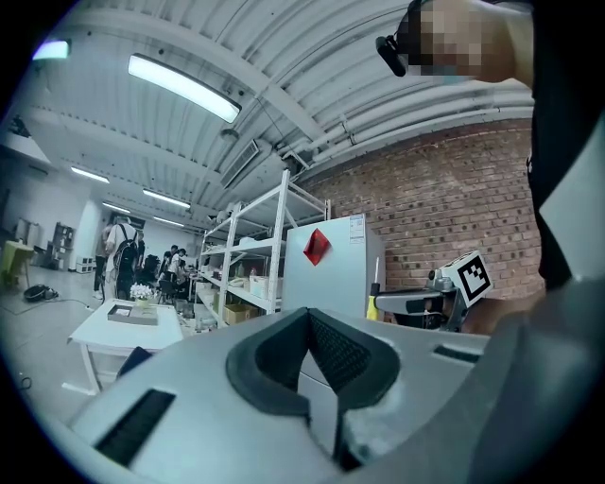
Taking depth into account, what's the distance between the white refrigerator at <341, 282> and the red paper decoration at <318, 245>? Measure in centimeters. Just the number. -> 22.3
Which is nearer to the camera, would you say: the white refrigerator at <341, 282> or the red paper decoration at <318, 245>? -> white refrigerator
